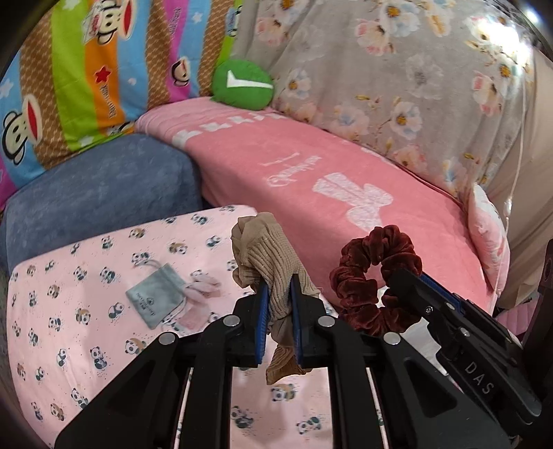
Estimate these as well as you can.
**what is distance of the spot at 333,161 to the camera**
about 71.2 cm

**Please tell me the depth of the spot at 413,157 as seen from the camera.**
about 82.2 cm

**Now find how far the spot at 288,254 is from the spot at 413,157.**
about 99.6 cm

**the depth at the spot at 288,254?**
about 11.8 cm

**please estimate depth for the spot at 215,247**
about 38.1 cm

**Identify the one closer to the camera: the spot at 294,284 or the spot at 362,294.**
the spot at 294,284

